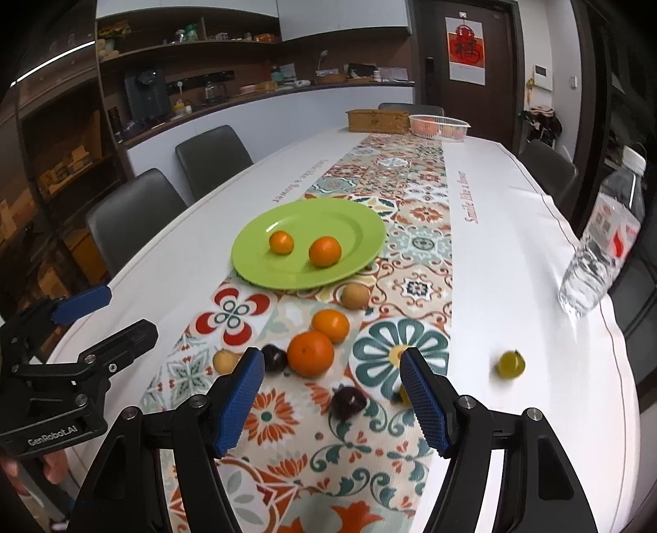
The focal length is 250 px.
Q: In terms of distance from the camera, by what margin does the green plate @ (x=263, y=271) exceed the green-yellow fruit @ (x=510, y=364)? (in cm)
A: about 13.4 cm
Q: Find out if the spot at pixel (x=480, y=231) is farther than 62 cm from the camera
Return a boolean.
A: false
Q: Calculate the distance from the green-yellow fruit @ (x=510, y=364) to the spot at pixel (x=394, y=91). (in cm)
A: about 200.0 cm
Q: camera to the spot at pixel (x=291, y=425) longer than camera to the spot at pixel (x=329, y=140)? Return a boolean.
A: false
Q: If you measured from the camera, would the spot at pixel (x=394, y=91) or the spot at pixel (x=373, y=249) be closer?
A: the spot at pixel (x=373, y=249)
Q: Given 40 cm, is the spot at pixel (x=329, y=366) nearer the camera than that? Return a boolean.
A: true
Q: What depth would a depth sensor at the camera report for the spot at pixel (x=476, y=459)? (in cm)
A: about 4.8 cm
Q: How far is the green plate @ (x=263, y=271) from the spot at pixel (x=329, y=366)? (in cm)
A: about 15.8 cm
